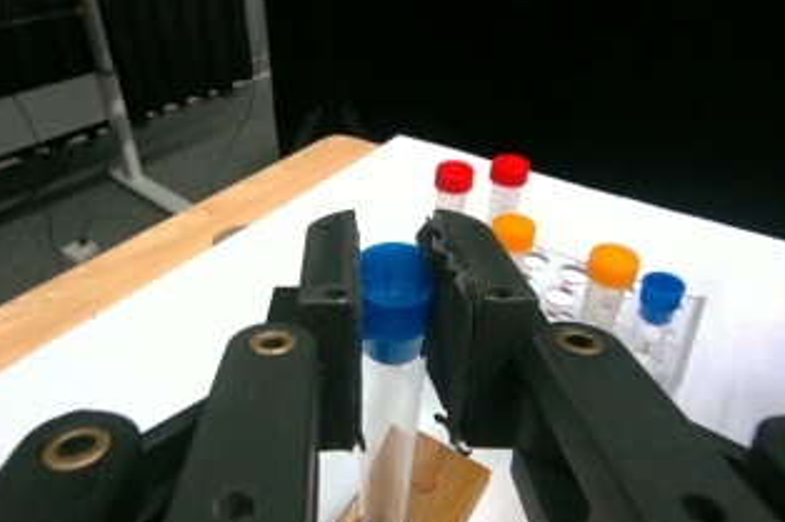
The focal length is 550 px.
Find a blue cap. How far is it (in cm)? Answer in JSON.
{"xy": [661, 283], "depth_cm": 23.0}
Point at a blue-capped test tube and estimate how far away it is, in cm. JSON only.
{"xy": [396, 278], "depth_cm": 9.1}
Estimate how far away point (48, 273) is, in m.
1.46
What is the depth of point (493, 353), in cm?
6.9
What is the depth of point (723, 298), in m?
0.40
